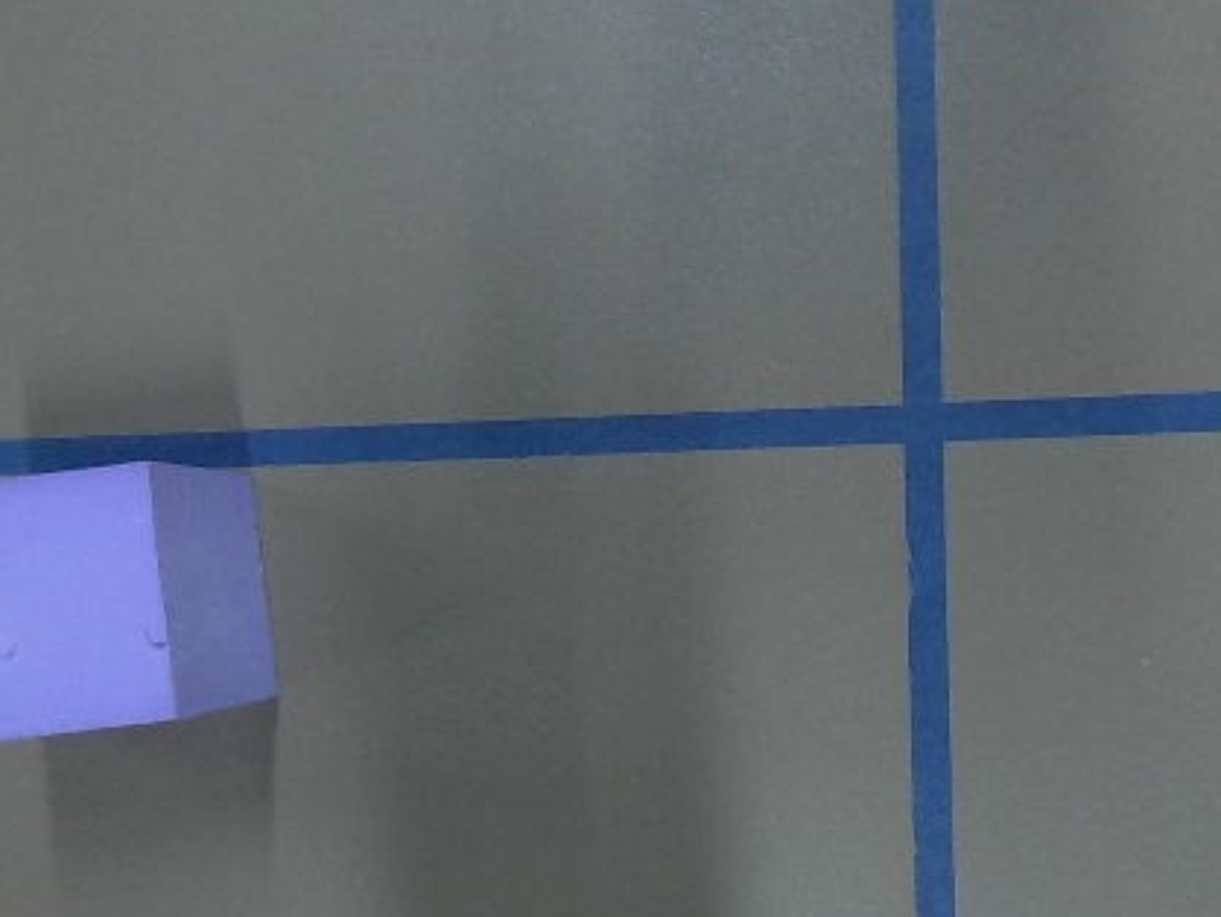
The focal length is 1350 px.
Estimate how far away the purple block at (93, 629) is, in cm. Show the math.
Physical size: about 5.8 cm
Edges: (76, 473), (104, 725)
Size in the image = sqrt((104 - 76)^2 + (725 - 473)^2) = 254 px
Distance = focal length * physical size / size in the image = 1350 * 5.8 / 254 = 30.8 cm
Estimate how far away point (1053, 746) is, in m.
0.345
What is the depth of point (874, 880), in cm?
35.0
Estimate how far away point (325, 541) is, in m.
0.366
